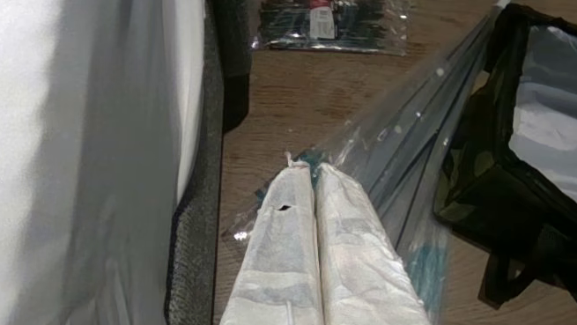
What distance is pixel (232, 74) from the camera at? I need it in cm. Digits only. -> 67.0
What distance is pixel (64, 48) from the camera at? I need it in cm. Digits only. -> 19.0
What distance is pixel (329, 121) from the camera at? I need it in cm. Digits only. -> 79.3
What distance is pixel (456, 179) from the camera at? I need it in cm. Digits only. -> 69.2
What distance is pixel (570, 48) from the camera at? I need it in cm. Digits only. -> 70.0
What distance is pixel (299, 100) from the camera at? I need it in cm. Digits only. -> 80.6
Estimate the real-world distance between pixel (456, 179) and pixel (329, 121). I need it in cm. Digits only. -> 19.0
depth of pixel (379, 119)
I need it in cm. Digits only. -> 75.8
